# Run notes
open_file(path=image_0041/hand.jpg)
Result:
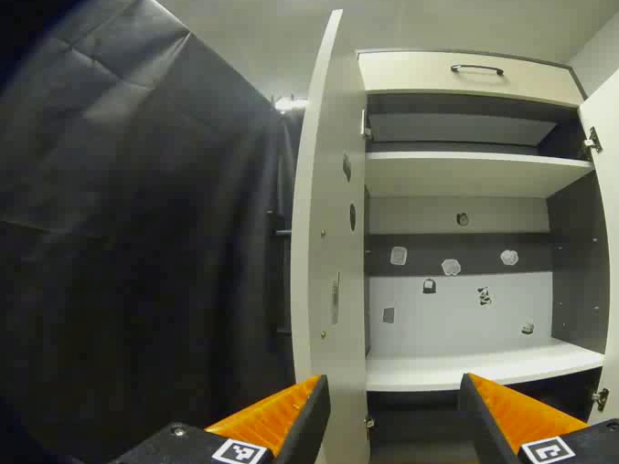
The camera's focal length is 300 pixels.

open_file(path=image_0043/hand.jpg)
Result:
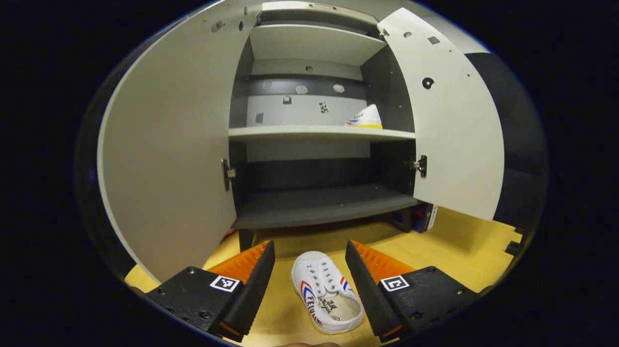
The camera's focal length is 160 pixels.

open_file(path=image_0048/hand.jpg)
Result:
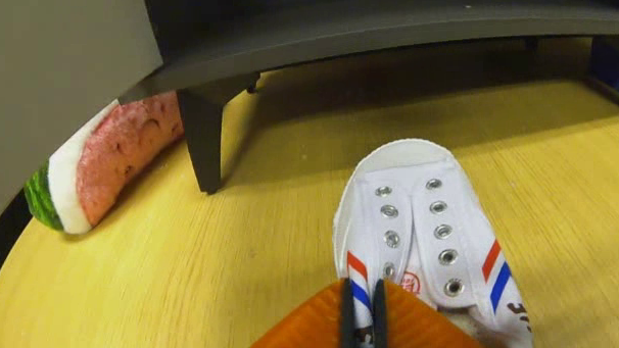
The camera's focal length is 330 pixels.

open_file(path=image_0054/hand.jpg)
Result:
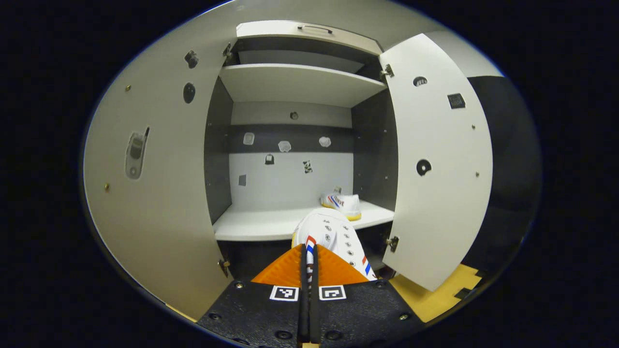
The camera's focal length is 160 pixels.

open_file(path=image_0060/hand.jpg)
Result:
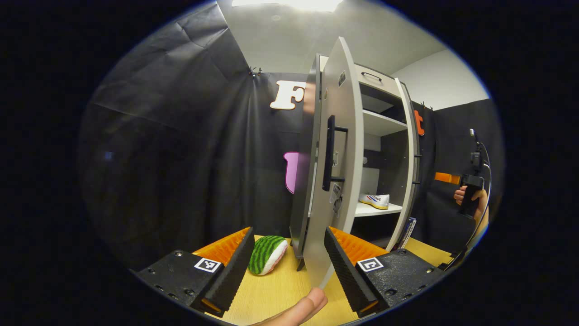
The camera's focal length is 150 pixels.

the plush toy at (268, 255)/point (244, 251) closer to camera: point (244, 251)
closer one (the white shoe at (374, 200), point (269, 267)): point (269, 267)
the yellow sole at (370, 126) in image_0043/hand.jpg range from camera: 0.332 metres
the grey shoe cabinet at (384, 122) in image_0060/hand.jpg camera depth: 0.516 metres
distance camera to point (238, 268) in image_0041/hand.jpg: 0.878 metres
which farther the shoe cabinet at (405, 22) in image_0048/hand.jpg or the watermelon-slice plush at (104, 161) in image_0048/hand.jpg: the watermelon-slice plush
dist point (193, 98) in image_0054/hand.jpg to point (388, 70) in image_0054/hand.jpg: 0.505 metres
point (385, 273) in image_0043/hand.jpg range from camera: 0.080 metres
